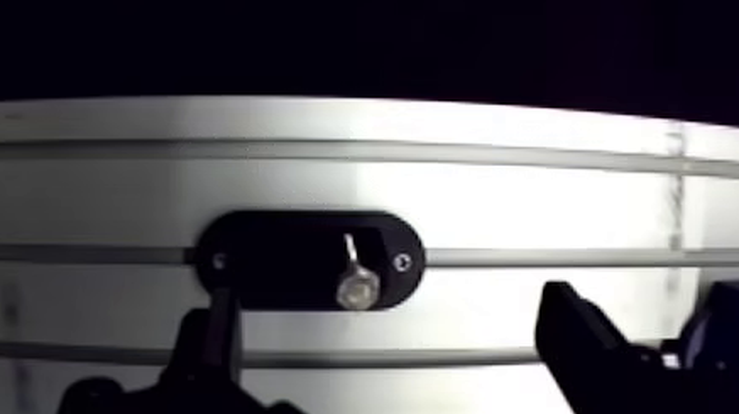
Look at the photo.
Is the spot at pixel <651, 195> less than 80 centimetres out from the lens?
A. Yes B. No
A. Yes
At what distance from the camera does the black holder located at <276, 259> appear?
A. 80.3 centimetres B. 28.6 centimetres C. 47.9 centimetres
B. 28.6 centimetres
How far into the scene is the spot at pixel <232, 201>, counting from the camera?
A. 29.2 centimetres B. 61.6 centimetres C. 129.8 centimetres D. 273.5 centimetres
A. 29.2 centimetres
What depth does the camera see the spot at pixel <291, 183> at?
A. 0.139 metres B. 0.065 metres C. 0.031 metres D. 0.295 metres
D. 0.295 metres
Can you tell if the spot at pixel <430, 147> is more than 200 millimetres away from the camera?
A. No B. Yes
B. Yes
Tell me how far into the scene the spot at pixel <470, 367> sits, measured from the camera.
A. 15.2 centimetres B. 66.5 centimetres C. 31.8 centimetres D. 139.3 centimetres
C. 31.8 centimetres
